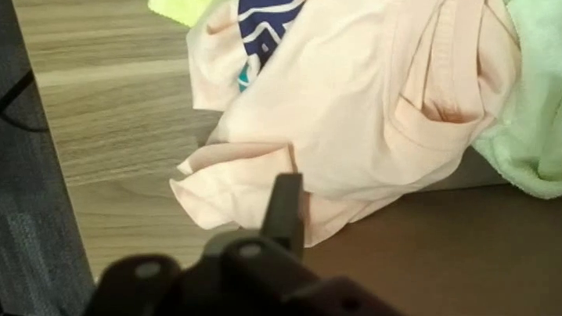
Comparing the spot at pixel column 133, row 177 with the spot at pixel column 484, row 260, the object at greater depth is the spot at pixel column 133, row 177.
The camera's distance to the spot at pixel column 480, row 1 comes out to 11.2 in.
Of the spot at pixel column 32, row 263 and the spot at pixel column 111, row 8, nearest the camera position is the spot at pixel column 111, row 8.
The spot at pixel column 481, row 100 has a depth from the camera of 11.5 in.
